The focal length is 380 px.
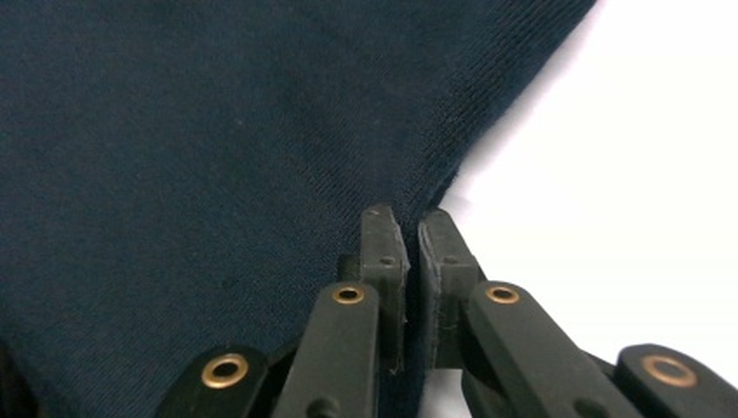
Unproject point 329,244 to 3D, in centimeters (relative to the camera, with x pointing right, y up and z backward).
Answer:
(-1.5, -1.4, -14.5)

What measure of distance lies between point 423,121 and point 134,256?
145 millimetres

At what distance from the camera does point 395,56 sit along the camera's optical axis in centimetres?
16.2

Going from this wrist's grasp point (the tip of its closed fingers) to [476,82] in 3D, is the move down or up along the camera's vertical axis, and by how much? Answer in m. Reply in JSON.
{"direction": "up", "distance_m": 0.047}

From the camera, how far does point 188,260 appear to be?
0.17 meters

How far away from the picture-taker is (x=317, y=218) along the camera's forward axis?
15.1 cm

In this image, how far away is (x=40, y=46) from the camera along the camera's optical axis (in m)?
0.22

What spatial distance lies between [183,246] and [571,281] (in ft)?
0.52

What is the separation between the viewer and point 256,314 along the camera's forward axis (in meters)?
0.15

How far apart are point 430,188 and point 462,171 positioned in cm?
2.1

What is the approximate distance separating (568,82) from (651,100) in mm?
30

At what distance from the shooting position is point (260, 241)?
0.16m

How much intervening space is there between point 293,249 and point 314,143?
0.152 ft

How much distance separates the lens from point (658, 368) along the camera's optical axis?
5.5 cm

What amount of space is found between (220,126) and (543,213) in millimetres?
144

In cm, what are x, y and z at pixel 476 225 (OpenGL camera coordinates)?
(3.7, -0.6, -13.0)

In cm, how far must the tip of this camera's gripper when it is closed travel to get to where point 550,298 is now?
5.3

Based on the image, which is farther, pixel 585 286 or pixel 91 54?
pixel 91 54

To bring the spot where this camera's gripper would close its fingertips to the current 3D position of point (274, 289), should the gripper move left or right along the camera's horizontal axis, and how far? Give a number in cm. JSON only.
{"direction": "left", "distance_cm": 4.6}

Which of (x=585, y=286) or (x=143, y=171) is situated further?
(x=143, y=171)

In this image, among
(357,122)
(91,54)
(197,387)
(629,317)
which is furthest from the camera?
(91,54)

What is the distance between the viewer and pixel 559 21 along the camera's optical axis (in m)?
0.12

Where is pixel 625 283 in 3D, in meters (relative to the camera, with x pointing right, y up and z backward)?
(0.083, -0.024, -0.121)

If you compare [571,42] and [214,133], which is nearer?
[571,42]

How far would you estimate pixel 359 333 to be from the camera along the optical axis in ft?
0.20

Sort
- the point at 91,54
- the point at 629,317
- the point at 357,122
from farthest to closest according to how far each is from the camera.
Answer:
the point at 91,54 → the point at 357,122 → the point at 629,317

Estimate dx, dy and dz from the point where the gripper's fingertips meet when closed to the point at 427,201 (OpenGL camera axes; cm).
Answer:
(1.0, 0.9, -0.7)
